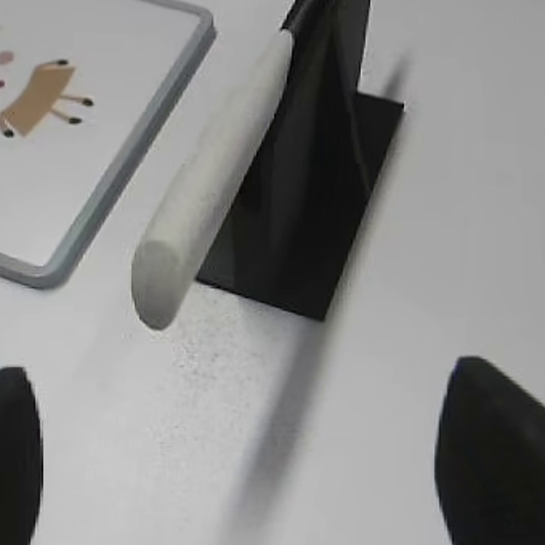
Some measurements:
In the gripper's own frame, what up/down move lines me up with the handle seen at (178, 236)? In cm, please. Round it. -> down by 2 cm
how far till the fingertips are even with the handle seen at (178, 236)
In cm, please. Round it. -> 13 cm
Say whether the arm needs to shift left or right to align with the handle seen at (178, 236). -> left
